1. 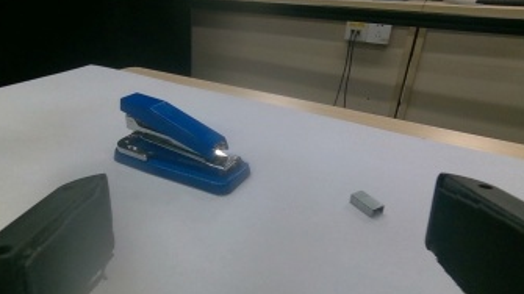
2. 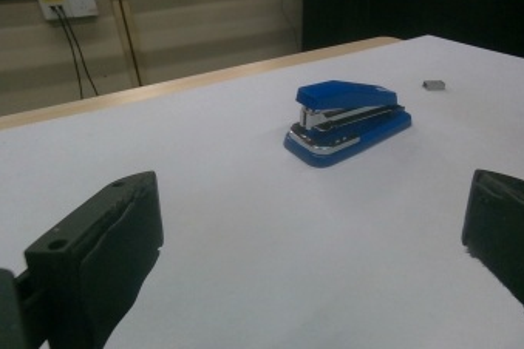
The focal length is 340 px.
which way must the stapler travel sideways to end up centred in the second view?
Left.

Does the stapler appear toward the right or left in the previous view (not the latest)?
Left.

